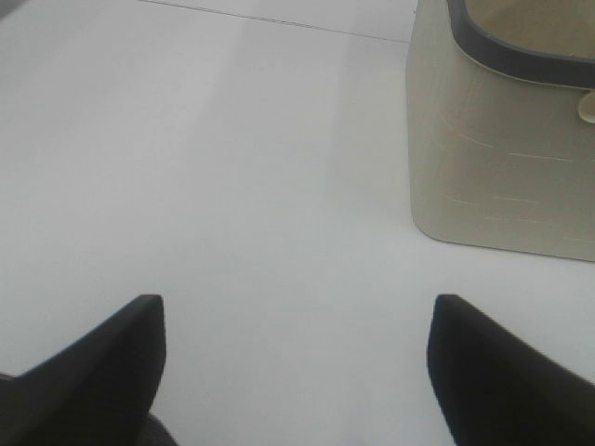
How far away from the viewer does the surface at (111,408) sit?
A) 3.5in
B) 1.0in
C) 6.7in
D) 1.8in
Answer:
A
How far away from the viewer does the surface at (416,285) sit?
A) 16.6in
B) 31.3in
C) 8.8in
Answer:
A
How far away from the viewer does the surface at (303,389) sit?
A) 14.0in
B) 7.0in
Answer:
A
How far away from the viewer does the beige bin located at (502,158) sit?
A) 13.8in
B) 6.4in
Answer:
A
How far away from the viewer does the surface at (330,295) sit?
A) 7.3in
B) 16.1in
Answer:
B
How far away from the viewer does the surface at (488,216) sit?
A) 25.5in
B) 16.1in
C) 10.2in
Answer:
B
